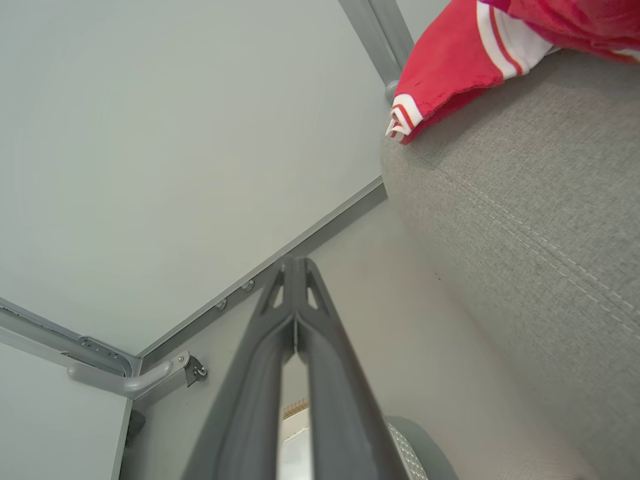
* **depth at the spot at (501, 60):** 247 mm
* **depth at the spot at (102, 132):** 584 mm
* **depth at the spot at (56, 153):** 578 mm
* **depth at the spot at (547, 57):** 258 mm
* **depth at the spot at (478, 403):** 473 mm
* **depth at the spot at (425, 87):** 273 mm
